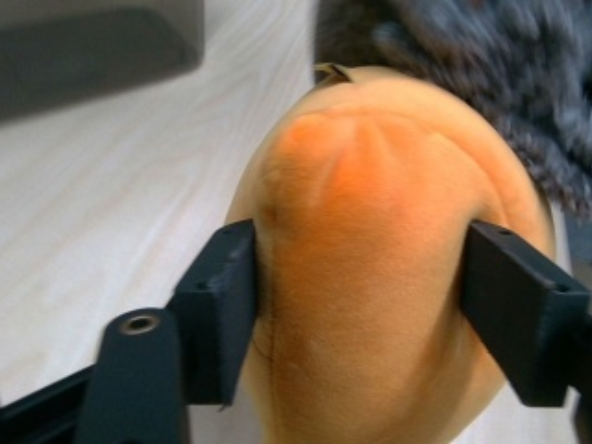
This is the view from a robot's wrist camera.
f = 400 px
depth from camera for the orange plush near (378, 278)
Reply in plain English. From where the picture was taken, the orange plush near (378, 278) is about 8.3 centimetres away.
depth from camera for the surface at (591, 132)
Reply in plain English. From where the picture was taken, the surface at (591, 132) is about 11.1 centimetres away.
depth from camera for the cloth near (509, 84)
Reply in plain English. From where the picture was taken, the cloth near (509, 84) is about 11.5 centimetres away.
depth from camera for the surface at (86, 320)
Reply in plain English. From where the picture was taken, the surface at (86, 320) is about 18.6 centimetres away.
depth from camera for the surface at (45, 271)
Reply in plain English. From where the picture was taken, the surface at (45, 271) is about 20.1 centimetres away.
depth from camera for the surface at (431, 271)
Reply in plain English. From where the picture was taken, the surface at (431, 271) is about 8.4 centimetres away.
